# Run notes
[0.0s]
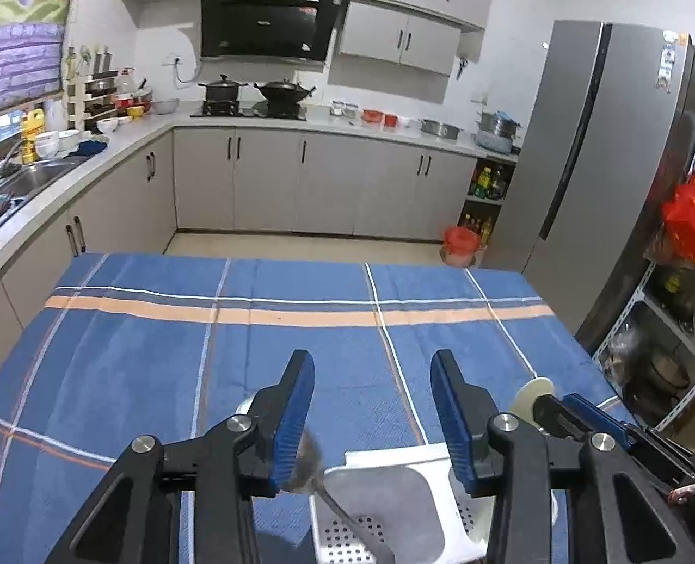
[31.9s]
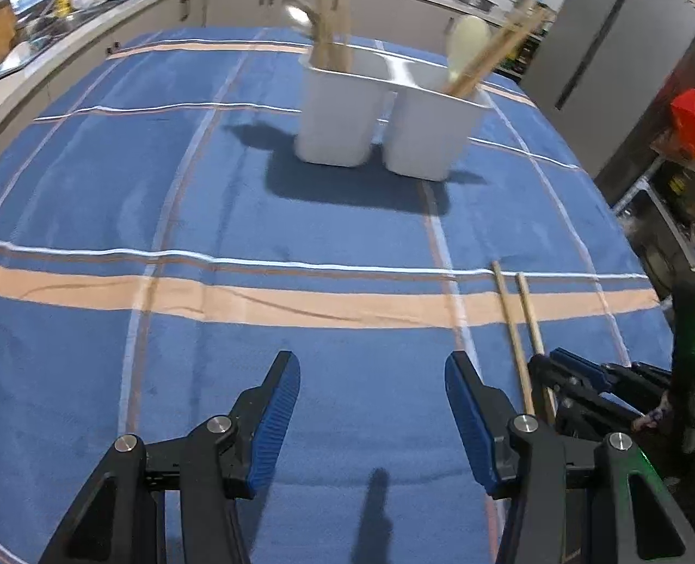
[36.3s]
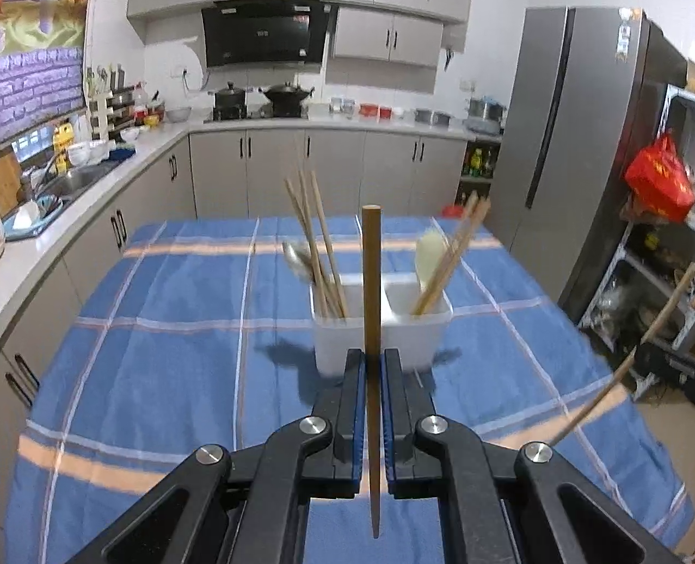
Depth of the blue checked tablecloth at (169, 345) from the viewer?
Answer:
0.40m.
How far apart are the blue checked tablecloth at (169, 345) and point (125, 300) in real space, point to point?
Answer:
0.15m.
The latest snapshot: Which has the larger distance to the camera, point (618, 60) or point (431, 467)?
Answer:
Point (618, 60).
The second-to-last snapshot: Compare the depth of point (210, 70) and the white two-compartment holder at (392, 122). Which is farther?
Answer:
Point (210, 70).
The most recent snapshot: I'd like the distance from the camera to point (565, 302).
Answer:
1.53m.
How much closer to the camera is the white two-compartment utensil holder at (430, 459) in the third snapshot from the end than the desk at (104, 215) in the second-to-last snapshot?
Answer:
0.03m.
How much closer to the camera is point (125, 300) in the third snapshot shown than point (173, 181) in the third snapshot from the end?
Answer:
1.36m.
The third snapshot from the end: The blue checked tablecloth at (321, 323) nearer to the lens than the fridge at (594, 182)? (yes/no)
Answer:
Yes.
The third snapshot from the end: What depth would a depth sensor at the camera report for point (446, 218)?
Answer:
2.32m.
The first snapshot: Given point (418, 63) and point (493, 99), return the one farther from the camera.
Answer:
Point (493, 99).
